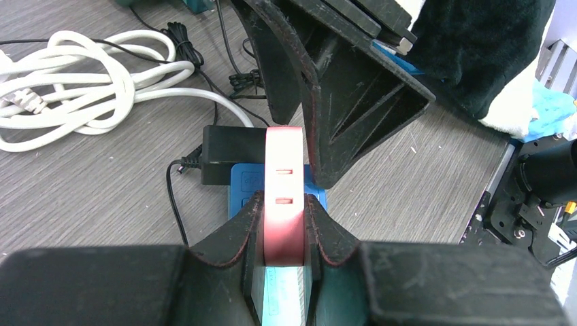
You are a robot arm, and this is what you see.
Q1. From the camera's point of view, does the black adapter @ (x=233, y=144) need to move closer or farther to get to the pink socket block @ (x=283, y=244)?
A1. closer

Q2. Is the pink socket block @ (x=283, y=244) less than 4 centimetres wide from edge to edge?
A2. yes

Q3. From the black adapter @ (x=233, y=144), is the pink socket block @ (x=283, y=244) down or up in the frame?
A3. down

